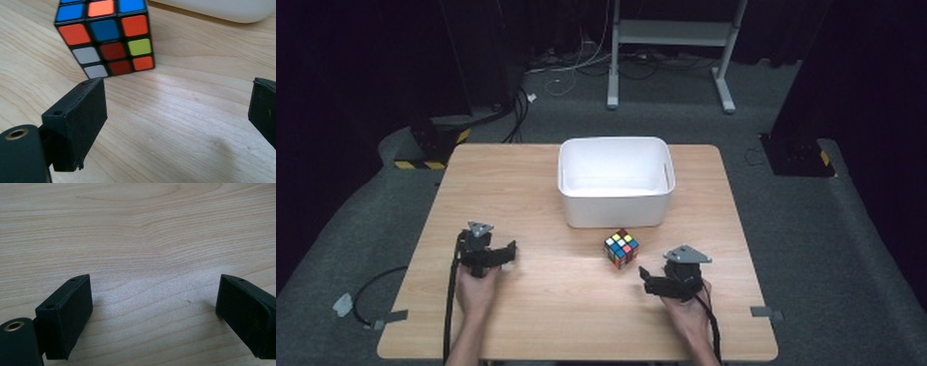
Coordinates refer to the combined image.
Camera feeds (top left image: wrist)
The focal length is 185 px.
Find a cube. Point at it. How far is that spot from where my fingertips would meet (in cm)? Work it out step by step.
Where the fingertips would meet: at (177, 92), depth ≈ 11.2 cm
Cube: at (105, 30), depth ≈ 11.4 cm
Ahead = object depth - fingertip depth = 11.4 - 11.2 = 0.2 cm
Right of the fingertips ≈ -4.4 cm
Down from the fingertips ≈ -3.8 cm
Total distance = sqrt(ahead^2 + right^2 + down^2) = sqrt(0.2^2 + (-4.4)^2 + (-3.8)^2) = 5.8 cm
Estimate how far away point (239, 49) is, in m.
0.16
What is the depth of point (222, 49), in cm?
16.5
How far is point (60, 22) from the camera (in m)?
0.11
